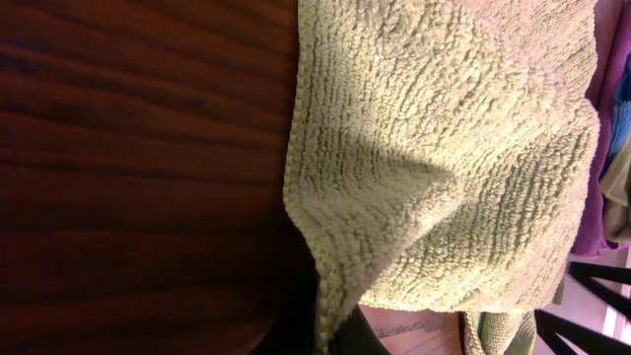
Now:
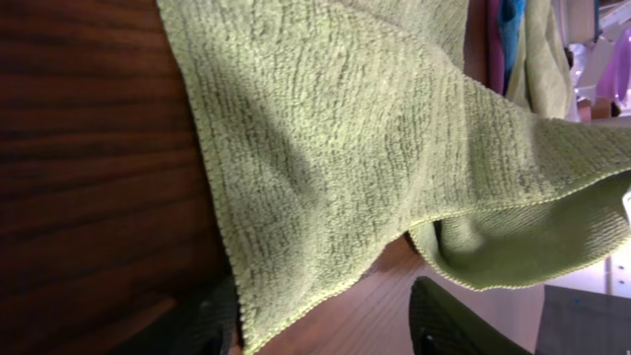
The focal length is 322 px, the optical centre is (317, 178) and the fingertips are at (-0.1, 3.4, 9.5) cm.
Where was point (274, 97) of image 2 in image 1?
[380, 103]
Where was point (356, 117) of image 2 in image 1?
[459, 148]
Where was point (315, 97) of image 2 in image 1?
[425, 116]
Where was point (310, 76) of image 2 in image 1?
[426, 92]
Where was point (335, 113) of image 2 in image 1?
[440, 141]
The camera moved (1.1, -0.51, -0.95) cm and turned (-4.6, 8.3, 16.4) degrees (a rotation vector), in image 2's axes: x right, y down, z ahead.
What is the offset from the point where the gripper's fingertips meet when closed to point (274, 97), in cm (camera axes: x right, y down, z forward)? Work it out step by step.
Match in image 1: (380, 103)
Lens distortion: small
Without the rotation = (380, 103) rotated by (4.6, -8.3, -16.4) degrees = (307, 68)
Parallax in x = 307 - 274 = 33 px
Pixels from centre = 307 - 317 = -10 px
Depth = (focal length * move right - pixels from centre * move ahead) / parallax = (322 * 1.1 - (-10) * (-0.95)) / 33 = (354.2 - 9.5) / 33 = 344.7 / 33 = 10.4 cm
Right of the camera = (x - centre x) * depth / focal length = (274 - 317) * 10.4 / 322 = -1.4 cm
Down from the camera = (y - centre y) * depth / focal length = (97 - 178) * 10.4 / 322 = -2.6 cm
Offset = (right, down, depth) - fingertips = (-1.4, -2.6, 10.4) - (-0.1, 3.4, 9.5) = (-1.3, -6.0, 0.9) cm
Between the fingers? no
